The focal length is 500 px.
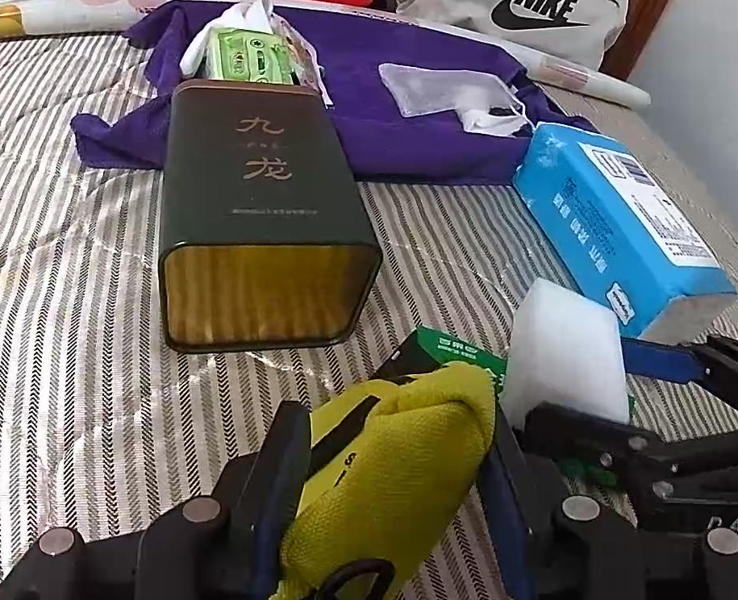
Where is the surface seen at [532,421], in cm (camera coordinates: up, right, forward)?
(-4.8, 6.4, 18.4)

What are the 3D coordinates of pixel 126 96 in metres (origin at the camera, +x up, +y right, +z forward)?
(0.144, -0.175, 0.302)

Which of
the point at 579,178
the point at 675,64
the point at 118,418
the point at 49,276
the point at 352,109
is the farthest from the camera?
the point at 675,64

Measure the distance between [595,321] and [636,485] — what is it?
104 millimetres

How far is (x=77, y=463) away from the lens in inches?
5.96

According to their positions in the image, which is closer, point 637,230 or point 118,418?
point 118,418

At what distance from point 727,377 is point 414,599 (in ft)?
0.569

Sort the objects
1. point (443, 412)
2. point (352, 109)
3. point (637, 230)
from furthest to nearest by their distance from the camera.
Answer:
point (352, 109)
point (637, 230)
point (443, 412)

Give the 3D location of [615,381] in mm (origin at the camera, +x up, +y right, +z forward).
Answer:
(-36, 108, 197)

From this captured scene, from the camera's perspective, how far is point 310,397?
199 mm

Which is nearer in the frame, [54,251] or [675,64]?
[54,251]

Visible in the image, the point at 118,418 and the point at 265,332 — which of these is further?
the point at 265,332

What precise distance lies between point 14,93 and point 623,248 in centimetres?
42.6

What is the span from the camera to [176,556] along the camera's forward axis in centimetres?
6.5

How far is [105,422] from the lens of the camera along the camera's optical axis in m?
0.165

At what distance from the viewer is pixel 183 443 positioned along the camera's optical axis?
0.171 meters

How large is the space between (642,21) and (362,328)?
0.809m

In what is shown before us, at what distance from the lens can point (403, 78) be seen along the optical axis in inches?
15.05

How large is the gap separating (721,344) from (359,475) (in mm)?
222

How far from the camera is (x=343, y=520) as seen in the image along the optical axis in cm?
9.3

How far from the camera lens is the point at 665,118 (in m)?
0.684

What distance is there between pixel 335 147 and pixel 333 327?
7.8cm

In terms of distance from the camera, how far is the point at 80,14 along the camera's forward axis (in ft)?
1.064
